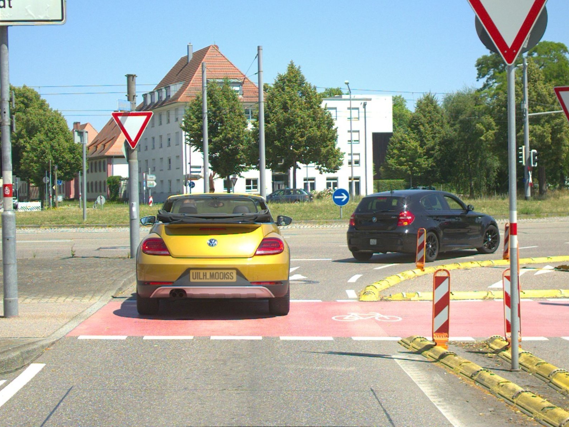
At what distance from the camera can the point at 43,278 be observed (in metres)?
18.9

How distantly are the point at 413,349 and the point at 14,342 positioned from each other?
3.95m

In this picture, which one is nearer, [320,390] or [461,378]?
[320,390]

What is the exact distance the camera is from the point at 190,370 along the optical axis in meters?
10.2

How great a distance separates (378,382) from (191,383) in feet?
4.83

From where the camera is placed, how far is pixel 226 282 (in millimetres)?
13355

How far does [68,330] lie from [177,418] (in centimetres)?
519

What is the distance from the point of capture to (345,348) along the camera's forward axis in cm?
1169

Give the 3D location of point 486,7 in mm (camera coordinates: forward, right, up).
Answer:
(10015, 1661, 1678)

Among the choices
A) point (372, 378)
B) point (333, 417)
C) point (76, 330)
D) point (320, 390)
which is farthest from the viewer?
point (76, 330)

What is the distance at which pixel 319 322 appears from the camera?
13852mm

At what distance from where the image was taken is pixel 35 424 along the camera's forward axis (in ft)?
25.7

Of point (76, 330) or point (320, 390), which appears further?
point (76, 330)

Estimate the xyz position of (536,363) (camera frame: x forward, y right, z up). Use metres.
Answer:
(10.43, 2.15, -1.27)

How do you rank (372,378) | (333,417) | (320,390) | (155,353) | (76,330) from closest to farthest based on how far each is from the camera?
(333,417)
(320,390)
(372,378)
(155,353)
(76,330)

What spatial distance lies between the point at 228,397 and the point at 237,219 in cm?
523

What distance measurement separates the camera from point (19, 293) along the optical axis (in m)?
17.0

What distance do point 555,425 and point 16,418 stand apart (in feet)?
11.4

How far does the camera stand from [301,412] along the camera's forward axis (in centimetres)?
824

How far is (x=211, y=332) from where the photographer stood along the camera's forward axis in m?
12.9

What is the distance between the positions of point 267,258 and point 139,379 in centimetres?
404

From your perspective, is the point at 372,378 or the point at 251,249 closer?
the point at 372,378

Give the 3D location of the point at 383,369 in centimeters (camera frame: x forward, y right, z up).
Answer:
(1036, 84, -132)
